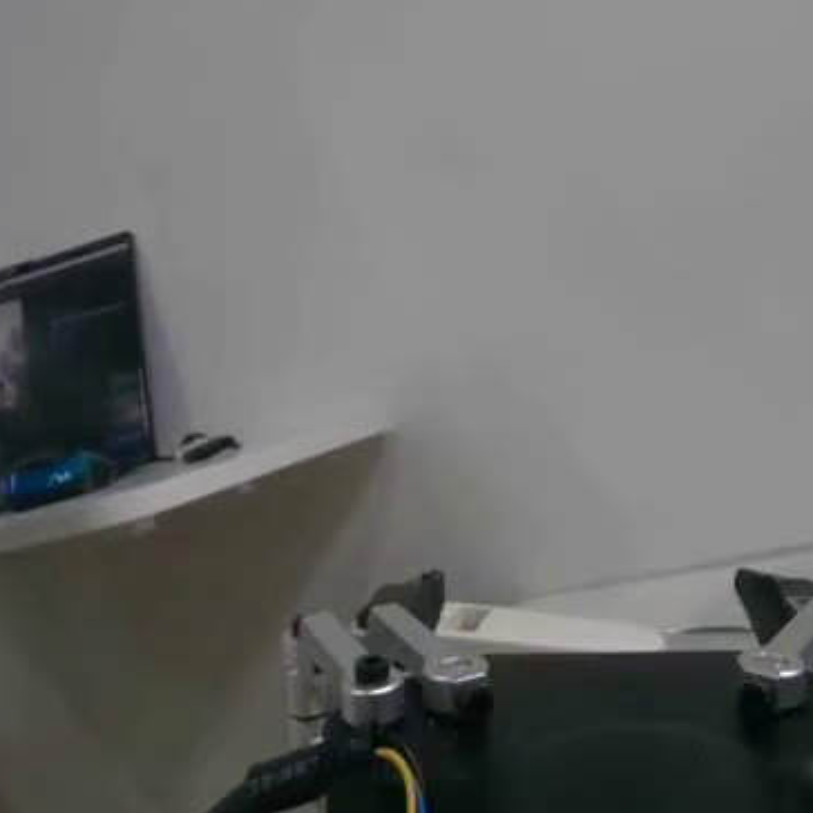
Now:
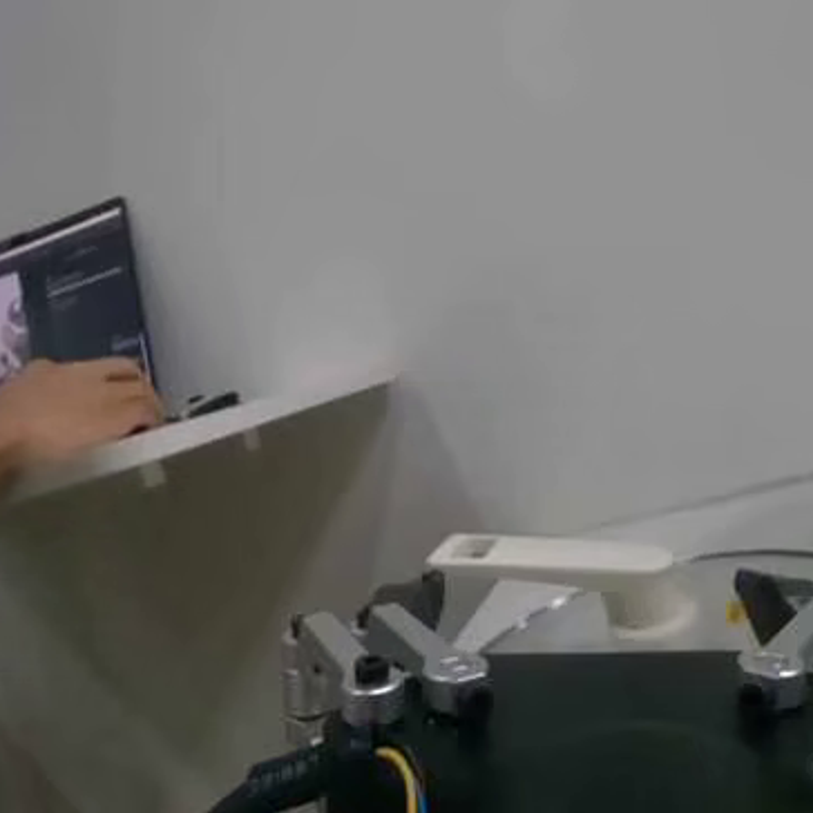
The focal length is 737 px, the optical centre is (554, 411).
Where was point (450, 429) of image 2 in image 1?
[444, 481]
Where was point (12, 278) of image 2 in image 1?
[14, 305]
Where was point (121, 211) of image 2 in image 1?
[128, 245]
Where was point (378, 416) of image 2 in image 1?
[372, 464]
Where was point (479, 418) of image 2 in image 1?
[473, 471]
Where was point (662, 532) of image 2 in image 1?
[652, 598]
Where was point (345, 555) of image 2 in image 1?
[331, 600]
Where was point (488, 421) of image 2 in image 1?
[482, 474]
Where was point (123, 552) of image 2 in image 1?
[106, 585]
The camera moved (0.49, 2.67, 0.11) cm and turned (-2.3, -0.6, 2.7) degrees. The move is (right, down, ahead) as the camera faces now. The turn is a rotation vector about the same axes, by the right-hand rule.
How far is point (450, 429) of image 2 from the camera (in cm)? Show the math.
Same point in image 1: (444, 481)
Lens distortion: small
Without the rotation = (444, 481) rotated by (2.3, 0.6, -2.7) degrees = (455, 456)
Shift in y = 456 - 429 = 27 px
Pixels from centre = 456 - 411 = 45 px
Depth = (focal length · move down - pixels from centre · move ahead) / shift = (737 · 2.67 - 45 · 0.11) / 27 = (1967.79 - 4.95) / 27 = 1962.84 / 27 = 72.7 cm
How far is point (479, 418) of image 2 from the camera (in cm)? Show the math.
Same point in image 1: (473, 471)
Lens distortion: small
Without the rotation = (473, 471) rotated by (2.3, 0.6, -2.7) degrees = (483, 445)
Shift in y = 445 - 418 = 27 px
Pixels from centre = 445 - 411 = 34 px
Depth = (focal length · move down - pixels from centre · move ahead) / shift = (737 · 2.67 - 34 · 0.11) / 27 = (1967.79 - 3.74) / 27 = 1964.05 / 27 = 72.7 cm
